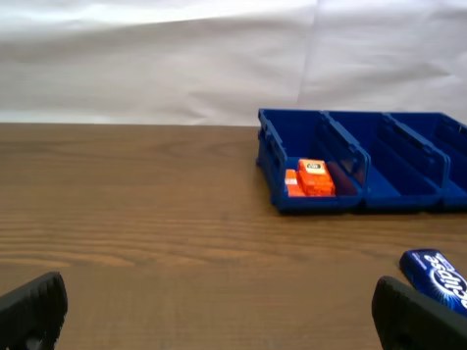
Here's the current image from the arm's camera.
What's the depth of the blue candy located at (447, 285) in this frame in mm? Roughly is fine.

277

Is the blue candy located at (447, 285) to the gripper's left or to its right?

right

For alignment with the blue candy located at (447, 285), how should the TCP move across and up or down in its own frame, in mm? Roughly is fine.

right: 197 / down: 134

